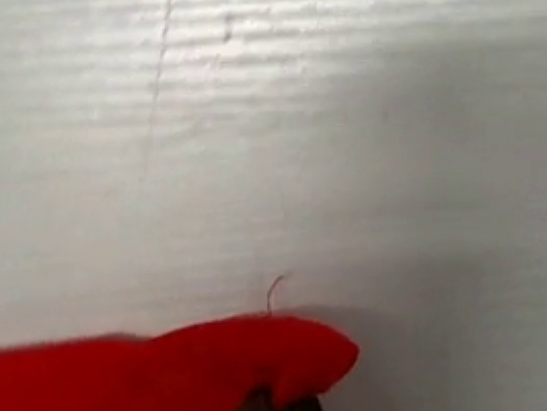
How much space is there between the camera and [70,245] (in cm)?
15.6

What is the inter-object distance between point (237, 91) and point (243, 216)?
22mm

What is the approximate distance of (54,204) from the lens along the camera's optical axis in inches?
6.13

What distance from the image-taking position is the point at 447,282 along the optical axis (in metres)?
0.147

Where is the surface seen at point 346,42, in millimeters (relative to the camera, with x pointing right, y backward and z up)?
(13, -144, 28)

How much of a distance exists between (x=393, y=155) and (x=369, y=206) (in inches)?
0.40

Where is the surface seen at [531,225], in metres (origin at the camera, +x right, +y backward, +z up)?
(0.046, -0.144, -0.004)

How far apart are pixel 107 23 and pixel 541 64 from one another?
0.249 ft

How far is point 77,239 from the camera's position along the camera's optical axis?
15.6 centimetres

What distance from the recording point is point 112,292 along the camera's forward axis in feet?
0.514

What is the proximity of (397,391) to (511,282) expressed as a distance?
30 mm

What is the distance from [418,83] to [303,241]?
35 millimetres

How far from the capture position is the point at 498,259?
0.477 feet

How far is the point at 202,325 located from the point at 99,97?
0.046m

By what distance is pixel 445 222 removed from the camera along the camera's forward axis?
146mm

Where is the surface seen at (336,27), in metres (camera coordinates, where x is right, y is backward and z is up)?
(0.011, -0.144, 0.030)

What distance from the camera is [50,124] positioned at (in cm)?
15.4

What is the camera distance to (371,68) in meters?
0.144
